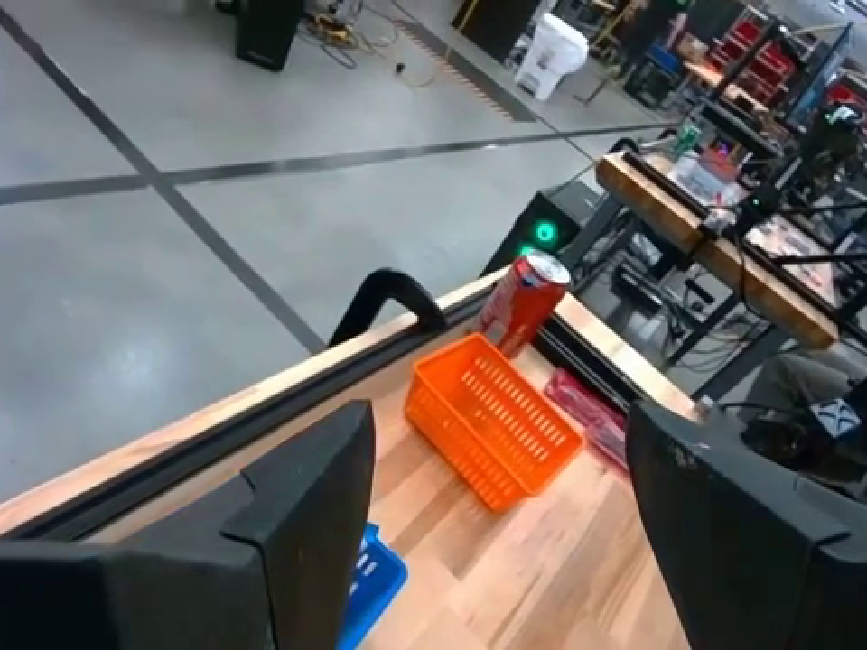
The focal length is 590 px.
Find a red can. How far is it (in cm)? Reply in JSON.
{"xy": [528, 295], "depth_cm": 61.6}
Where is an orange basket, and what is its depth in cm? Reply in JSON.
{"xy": [468, 394], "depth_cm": 59.9}
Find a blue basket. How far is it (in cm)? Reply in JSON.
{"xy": [380, 571], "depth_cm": 36.9}
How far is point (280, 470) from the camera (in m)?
0.08
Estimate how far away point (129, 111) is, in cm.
221.6
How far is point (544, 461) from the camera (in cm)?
56.9
